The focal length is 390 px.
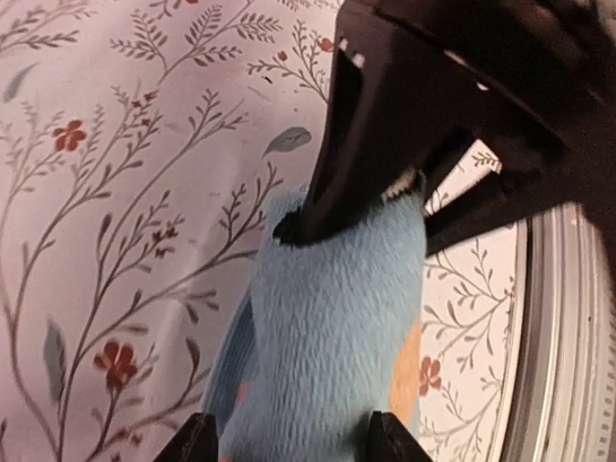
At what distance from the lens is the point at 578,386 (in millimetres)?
214

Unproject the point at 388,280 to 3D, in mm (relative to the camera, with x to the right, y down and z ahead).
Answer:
(22, 14, 104)

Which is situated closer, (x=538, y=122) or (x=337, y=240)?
(x=538, y=122)

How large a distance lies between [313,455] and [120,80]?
0.16m

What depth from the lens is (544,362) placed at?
0.21 metres

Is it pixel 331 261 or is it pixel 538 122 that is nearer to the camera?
pixel 538 122

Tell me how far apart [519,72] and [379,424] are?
0.08 meters

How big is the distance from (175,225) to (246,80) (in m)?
0.08

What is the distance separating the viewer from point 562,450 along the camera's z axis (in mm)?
192

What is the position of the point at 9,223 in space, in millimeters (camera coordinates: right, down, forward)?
(-106, -3, 109)

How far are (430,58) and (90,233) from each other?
0.392 feet

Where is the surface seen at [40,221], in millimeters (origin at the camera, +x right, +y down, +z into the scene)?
(-95, -4, 114)

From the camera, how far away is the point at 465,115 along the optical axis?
75mm

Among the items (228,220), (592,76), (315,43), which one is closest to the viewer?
(592,76)

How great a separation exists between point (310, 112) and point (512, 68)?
0.409ft

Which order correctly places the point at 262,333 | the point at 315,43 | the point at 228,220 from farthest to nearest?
1. the point at 315,43
2. the point at 228,220
3. the point at 262,333

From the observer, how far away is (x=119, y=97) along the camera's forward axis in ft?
0.46

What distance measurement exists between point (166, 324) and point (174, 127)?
79mm

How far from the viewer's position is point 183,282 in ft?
0.43

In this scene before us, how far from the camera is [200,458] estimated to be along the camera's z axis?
75mm

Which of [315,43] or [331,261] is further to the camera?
[315,43]

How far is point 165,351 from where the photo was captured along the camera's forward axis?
0.12 metres

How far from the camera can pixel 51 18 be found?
135 mm
